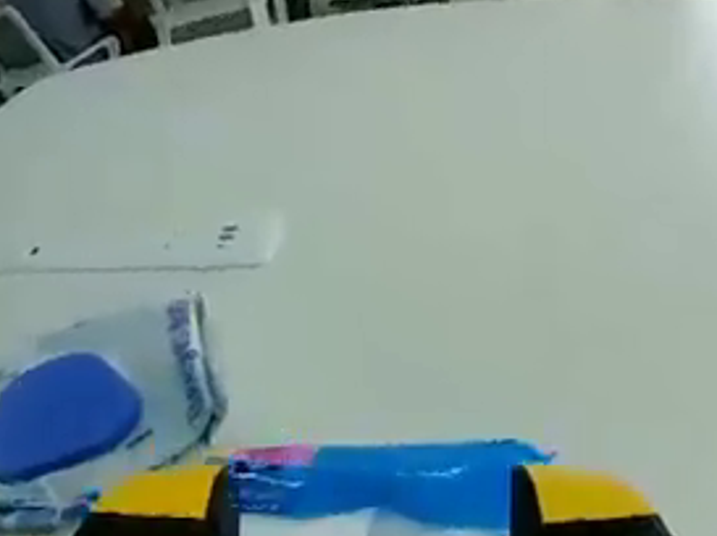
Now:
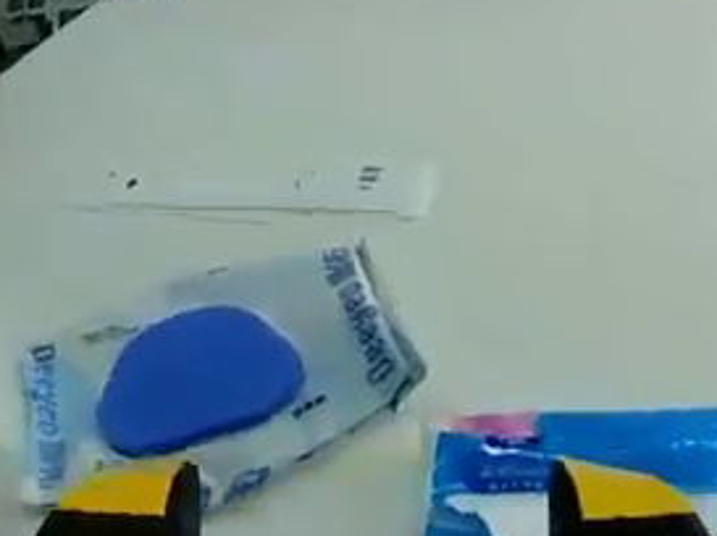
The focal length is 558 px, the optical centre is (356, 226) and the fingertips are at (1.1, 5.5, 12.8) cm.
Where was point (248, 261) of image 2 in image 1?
[106, 314]
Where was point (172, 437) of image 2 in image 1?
[35, 465]
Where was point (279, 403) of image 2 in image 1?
[118, 436]
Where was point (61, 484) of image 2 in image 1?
out of view
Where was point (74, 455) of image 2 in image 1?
out of view
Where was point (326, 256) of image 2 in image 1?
[169, 307]
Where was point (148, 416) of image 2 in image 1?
[18, 447]
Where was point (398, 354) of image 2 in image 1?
[207, 393]
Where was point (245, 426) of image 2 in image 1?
[90, 456]
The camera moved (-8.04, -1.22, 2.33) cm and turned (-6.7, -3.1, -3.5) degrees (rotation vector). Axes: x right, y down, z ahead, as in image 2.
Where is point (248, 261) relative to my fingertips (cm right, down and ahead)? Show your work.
Match in image 1: (106, 314)
Lens distortion: too large to triangulate
Depth by eye ≈ 31.7 cm
Right of the camera = (x − centre x) × depth / focal length = (248 − 356) × 31.7 / 558 = -6.1 cm
Down from the camera = (y − centre y) × depth / focal length = (261 − 226) × 31.7 / 558 = 2.0 cm
From the fingertips = (right, down, depth) − fingertips = (-6.1, 2.0, 31.7) − (1.1, 5.5, 12.8) = (-7.2, -3.5, 18.9) cm
Would closing now pinch that exact spot? no
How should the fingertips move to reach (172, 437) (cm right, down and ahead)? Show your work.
Match in image 1: (35, 465)
Lens distortion: too large to triangulate
Depth by eye ≈ 23.9 cm
Right of the camera ≈ -8.7 cm
Down from the camera ≈ 10.0 cm
From the fingertips = (right, down, depth) − fingertips = (-8.7, 10.0, 23.9) − (1.1, 5.5, 12.8) = (-9.8, 4.5, 11.1) cm
Would closing now pinch that exact spot? no
